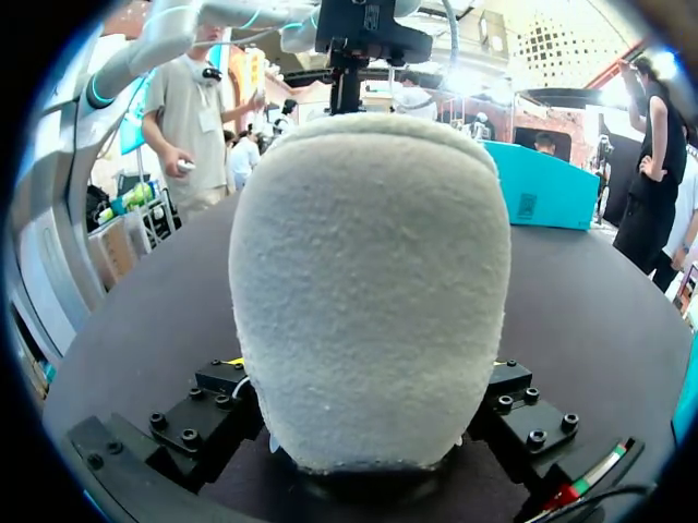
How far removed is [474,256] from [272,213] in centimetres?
4.6

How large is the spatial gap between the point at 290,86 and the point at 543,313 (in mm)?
6735

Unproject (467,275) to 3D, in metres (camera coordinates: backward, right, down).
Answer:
(-0.047, 0.022, 0.002)

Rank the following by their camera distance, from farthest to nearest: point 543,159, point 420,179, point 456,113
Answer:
point 456,113
point 543,159
point 420,179

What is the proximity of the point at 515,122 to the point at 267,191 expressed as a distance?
21.013ft

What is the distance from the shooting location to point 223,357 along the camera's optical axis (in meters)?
0.128

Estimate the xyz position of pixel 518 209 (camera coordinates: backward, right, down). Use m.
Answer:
(-0.326, 0.268, -0.102)

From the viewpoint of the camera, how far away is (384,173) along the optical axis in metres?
0.043

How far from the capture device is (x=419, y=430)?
48 millimetres

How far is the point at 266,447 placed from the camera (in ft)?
0.269

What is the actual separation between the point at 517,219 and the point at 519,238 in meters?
0.067

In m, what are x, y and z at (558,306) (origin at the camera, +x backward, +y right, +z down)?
(-0.162, 0.189, 0.038)

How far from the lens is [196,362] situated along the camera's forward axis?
121mm

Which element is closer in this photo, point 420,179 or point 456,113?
point 420,179

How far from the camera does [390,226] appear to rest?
0.044m

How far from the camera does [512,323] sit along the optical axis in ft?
0.504

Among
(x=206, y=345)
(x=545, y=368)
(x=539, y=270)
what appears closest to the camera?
(x=545, y=368)

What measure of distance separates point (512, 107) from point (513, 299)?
6385mm

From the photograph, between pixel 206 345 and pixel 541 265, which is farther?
pixel 541 265

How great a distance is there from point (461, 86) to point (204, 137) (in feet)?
20.570

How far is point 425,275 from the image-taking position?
0.046 m

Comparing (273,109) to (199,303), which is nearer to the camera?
(199,303)

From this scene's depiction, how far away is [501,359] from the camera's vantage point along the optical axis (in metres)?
0.127
